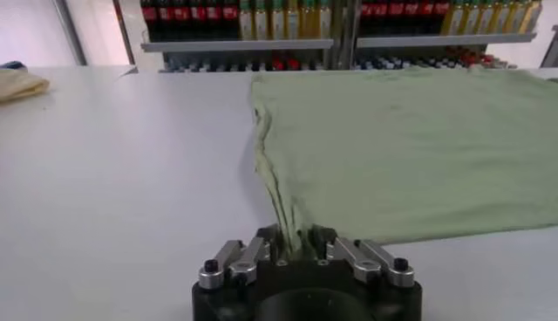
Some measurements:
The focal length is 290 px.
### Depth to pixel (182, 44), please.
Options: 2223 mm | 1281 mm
1281 mm

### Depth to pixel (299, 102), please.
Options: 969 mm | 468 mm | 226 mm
468 mm

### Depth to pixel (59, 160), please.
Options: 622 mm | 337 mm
337 mm

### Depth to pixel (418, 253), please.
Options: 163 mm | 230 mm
230 mm

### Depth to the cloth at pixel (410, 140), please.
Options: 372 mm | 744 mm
372 mm

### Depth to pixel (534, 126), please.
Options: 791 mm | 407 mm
407 mm

